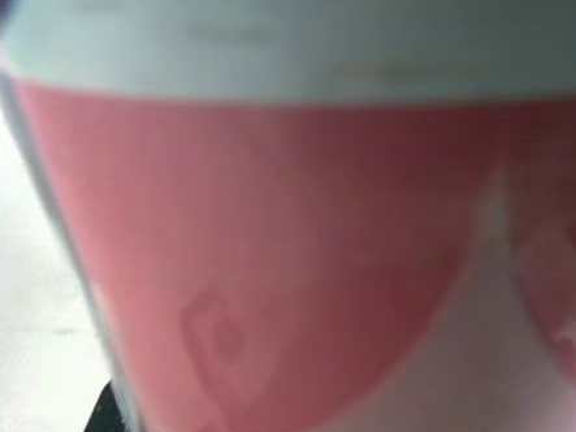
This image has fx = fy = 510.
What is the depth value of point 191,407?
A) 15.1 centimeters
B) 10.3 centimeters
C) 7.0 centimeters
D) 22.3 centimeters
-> C)
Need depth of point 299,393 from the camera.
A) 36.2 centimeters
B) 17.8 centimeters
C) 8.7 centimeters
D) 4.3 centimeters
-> C)
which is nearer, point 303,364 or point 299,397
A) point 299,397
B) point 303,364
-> A)
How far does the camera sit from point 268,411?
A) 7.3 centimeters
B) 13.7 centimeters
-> A)
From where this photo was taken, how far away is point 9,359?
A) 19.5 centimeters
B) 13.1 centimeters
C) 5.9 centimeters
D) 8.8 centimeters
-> B)
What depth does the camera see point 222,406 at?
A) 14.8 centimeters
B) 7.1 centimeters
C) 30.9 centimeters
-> B)
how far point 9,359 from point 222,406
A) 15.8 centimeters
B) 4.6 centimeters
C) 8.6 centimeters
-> C)
